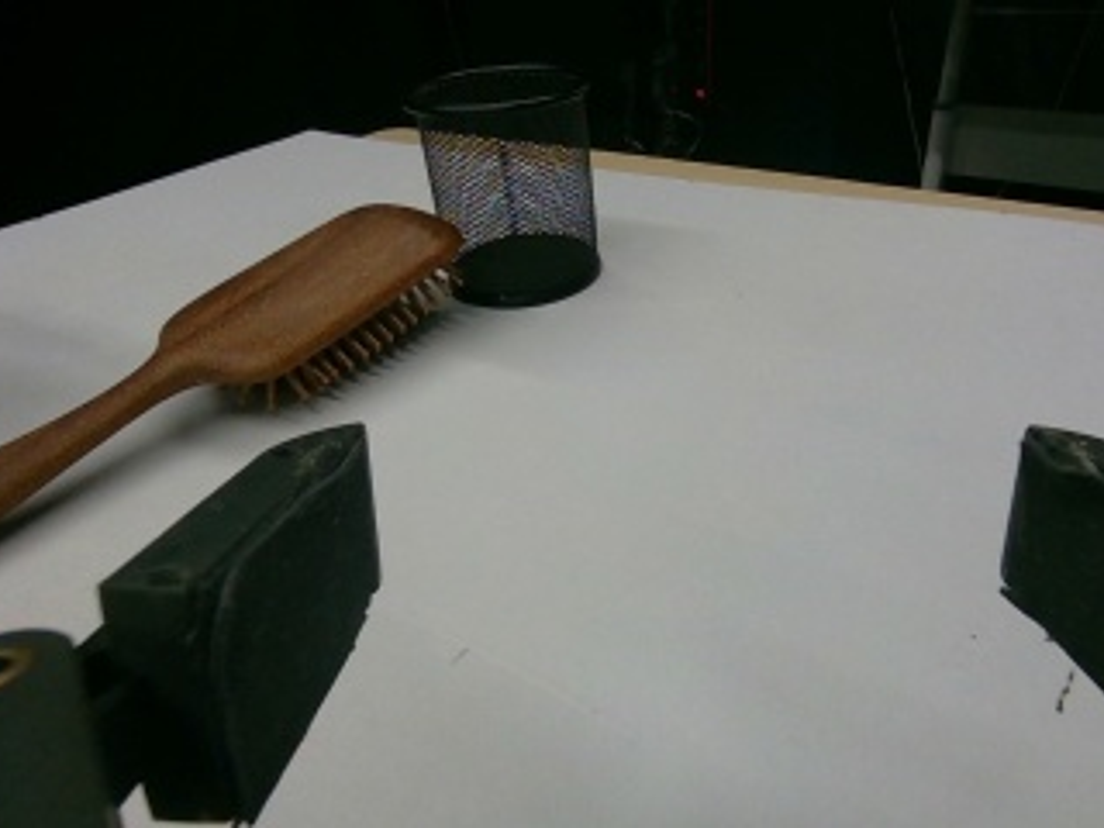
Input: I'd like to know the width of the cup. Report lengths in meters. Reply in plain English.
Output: Around 0.076 metres, I'd say.
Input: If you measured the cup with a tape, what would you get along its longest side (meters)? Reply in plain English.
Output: It's about 0.125 metres long.
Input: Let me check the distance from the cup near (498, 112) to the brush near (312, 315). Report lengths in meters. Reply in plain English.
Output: Estimated: 0.116 metres.
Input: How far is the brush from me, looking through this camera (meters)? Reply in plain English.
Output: 0.301 metres or so.
